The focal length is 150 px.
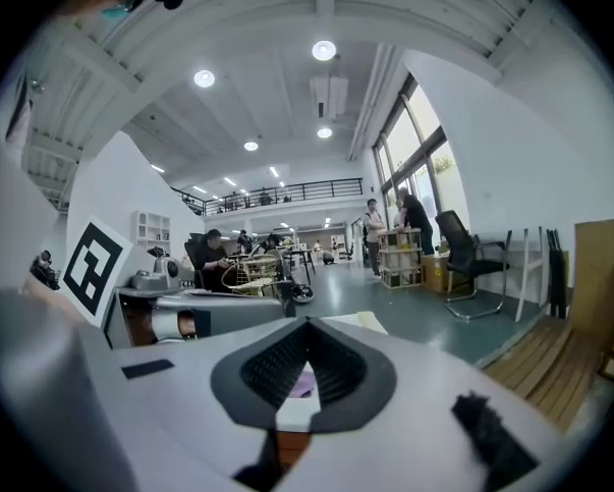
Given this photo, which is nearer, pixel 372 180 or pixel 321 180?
pixel 372 180

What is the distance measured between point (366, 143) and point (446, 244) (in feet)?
15.94

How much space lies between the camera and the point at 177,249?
3.42 meters

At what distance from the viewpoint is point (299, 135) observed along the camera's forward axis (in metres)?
5.36

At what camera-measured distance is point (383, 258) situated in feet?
7.89

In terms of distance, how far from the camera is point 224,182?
21.920 ft

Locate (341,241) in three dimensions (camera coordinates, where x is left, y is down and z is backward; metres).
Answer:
(-1.618, -0.187, -7.037)

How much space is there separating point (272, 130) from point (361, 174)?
4.04 m

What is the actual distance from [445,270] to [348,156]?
19.388ft

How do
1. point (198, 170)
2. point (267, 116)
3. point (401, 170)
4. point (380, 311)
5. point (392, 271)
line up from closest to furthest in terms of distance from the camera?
point (380, 311) < point (392, 271) < point (401, 170) < point (267, 116) < point (198, 170)

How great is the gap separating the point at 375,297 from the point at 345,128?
593.8 centimetres

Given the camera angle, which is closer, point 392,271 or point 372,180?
point 392,271

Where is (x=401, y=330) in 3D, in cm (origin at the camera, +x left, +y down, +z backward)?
(-76.9, 69.9, -104.5)

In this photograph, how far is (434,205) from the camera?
101.34 inches

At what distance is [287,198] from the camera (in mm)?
6176

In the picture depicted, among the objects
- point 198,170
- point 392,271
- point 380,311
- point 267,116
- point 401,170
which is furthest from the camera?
point 198,170

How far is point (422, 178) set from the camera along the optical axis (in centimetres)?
281.2

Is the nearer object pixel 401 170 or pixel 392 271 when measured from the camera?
pixel 392 271

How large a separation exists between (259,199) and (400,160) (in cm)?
546.9

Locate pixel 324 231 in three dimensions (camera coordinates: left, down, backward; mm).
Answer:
(-812, -667, -7115)

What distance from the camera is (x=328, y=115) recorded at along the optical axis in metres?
4.07

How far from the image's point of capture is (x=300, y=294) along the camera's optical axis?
6.890ft

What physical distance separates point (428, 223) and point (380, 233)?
765 mm
